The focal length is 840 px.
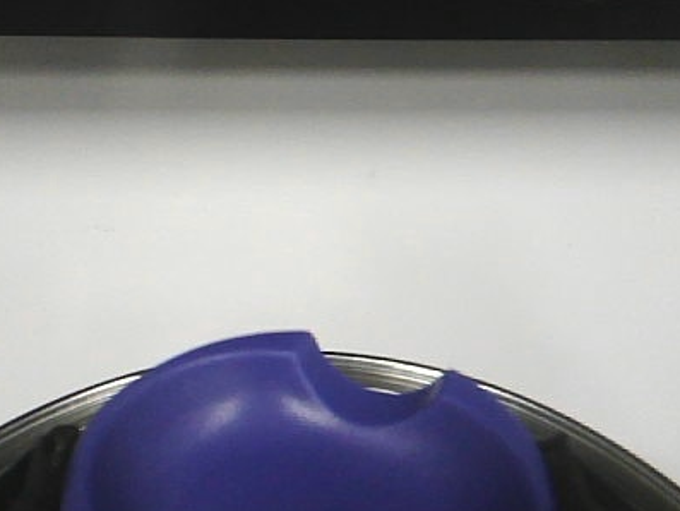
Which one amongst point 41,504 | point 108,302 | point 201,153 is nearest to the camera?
point 41,504

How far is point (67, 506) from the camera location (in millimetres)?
94

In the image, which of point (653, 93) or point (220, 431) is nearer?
point (220, 431)

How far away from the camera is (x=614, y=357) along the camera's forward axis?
1.512 ft

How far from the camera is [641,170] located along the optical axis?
417 millimetres

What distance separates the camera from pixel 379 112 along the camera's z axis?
390 mm

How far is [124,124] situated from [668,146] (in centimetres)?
25.7

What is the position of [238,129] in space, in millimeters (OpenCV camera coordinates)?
(-46, -58, 385)

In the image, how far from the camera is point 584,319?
0.449m

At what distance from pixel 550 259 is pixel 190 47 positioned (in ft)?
0.674

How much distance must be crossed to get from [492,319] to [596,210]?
0.249 feet

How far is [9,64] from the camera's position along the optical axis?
1.185ft

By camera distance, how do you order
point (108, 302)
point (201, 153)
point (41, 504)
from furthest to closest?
point (108, 302)
point (201, 153)
point (41, 504)

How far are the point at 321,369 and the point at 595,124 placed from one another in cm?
31.9

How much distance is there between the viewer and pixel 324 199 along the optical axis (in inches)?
15.91

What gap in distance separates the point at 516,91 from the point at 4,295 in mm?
262

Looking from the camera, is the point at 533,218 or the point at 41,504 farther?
the point at 533,218

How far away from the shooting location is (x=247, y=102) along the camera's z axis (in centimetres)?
38.1

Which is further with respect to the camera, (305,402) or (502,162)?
(502,162)

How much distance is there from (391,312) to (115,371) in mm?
145

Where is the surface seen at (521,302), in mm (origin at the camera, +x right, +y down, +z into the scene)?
(94, 24, 440)

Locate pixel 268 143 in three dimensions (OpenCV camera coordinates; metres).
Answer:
(-0.033, -0.052, 0.389)

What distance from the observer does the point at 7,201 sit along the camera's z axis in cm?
38.5
